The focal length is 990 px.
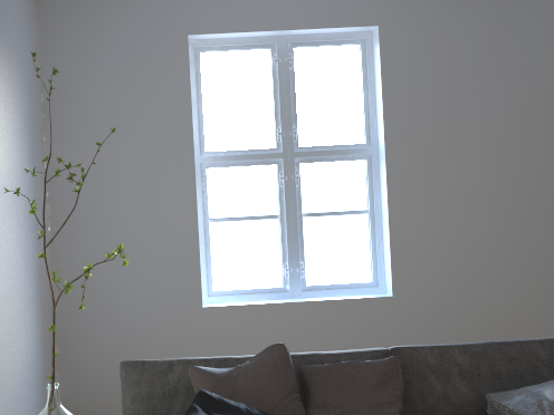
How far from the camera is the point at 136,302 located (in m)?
6.16

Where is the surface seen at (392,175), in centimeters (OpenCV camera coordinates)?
(73, -20, 631)

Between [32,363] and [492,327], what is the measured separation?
292cm

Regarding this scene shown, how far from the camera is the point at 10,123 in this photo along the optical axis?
15.9 ft

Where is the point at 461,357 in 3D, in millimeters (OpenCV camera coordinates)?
(738, 603, 4034)

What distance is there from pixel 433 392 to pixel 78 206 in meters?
2.92

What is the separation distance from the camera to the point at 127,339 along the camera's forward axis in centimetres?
615

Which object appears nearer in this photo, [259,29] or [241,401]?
[241,401]

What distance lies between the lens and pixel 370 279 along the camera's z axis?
656cm

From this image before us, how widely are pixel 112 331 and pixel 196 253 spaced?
72 cm

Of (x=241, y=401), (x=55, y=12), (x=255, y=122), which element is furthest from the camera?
(x=255, y=122)

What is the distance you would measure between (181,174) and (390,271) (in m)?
1.46

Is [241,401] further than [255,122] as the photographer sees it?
No

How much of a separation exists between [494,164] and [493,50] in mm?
721

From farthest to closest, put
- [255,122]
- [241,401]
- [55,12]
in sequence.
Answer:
[255,122] > [55,12] > [241,401]

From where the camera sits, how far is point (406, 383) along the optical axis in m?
4.00

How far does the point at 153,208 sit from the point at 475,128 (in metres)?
2.09

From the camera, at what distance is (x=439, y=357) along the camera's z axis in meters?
4.02

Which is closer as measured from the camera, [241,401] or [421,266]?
[241,401]

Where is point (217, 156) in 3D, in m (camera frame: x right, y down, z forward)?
(-0.39, -0.33, 6.40)

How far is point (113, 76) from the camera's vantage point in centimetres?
613

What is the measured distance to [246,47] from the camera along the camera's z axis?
644cm

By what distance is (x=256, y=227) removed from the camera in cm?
648
